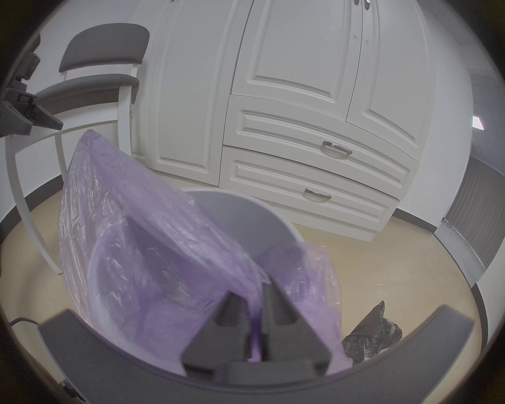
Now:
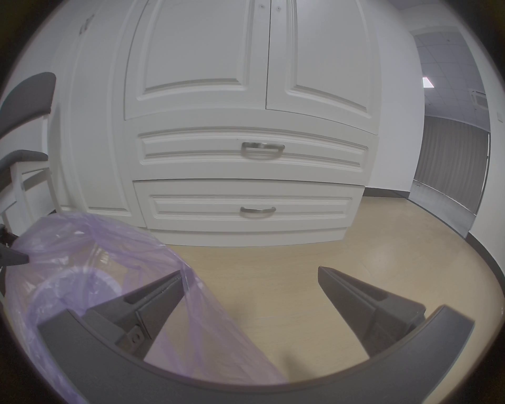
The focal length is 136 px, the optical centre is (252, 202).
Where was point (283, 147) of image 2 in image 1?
[351, 152]
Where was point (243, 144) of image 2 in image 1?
[324, 141]
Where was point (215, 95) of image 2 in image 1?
[312, 99]
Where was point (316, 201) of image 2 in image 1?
[361, 201]
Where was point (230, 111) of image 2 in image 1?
[321, 115]
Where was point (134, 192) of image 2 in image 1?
[220, 154]
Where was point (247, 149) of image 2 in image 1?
[326, 146]
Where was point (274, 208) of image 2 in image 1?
[329, 197]
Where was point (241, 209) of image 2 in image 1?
[306, 190]
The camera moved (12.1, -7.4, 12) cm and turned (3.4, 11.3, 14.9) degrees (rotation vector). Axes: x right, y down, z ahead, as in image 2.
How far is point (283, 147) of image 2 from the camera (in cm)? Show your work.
Match in image 1: (351, 152)
Lens distortion: too large to triangulate
Depth by eye ≈ 32.5 cm
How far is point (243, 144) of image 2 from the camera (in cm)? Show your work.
Match in image 1: (324, 141)
Lens distortion: too large to triangulate
Depth by eye ≈ 32.1 cm
